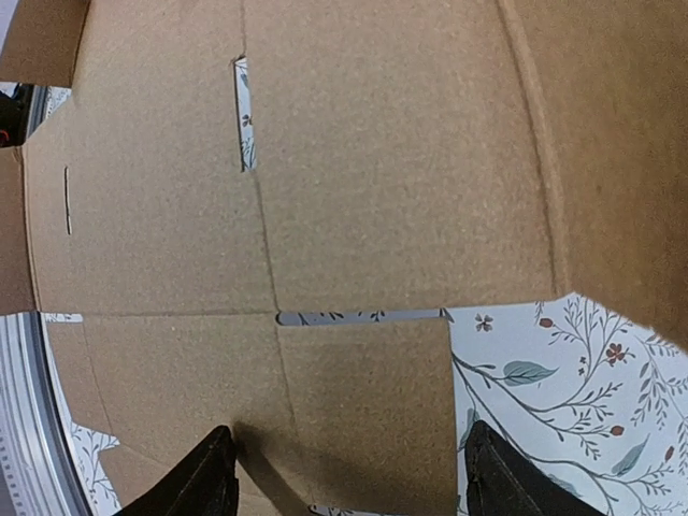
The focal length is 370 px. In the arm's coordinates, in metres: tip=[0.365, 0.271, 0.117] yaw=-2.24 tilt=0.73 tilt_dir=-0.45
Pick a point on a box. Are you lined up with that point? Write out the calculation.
Box: pixel (459, 153)
Going straight down, the gripper lands at: (350, 445)
Gap right in the picture ≈ 0.029 m
Gap up in the picture ≈ 0.055 m
Picture right, in the arm's axes = (cos(yaw), sin(yaw)) = (cos(-2.24), sin(-2.24)) = (-0.620, -0.784)
Picture up, in the arm's axes = (-sin(yaw), cos(yaw)) = (0.784, -0.620)
Move = gap right × picture right + gap up × picture up = 0.029 × (-0.620, -0.784) + 0.055 × (0.784, -0.620) = (0.025, -0.057) m
Target = tip + move = (0.365, 0.271) + (0.025, -0.057) = (0.390, 0.214) m
Distance to move = √(0.025² + (-0.057)²) = 0.062 m
Lined up (within 0.02 m)? 0.062 ≥ 0.02, so no
